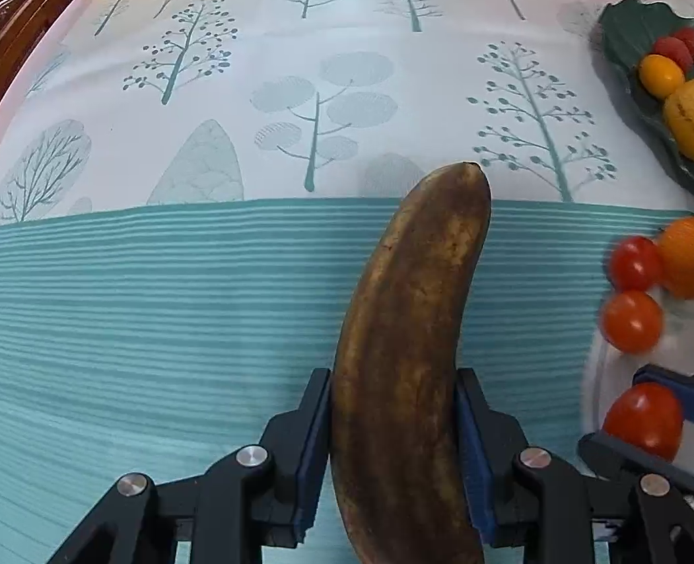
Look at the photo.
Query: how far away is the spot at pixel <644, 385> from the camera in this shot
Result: 0.115 metres.
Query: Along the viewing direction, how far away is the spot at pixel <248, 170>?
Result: 0.195 metres.
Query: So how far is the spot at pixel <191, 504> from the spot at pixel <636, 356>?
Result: 0.184 metres.
